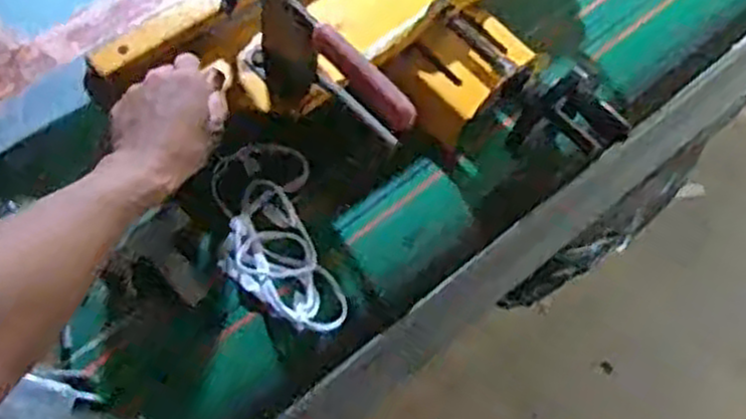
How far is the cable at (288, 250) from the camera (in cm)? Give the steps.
Edge pixels: (243, 146), (298, 332)
True size ≈ 17.0 cm
Apparent size = sqrt((298 - 243)^2 + (332 - 146)^2) = 194 px
Focal length ≈ 790 px
Depth = focal length * true size / apparent size = 790 * 17.0 / 194 = 69.2 cm
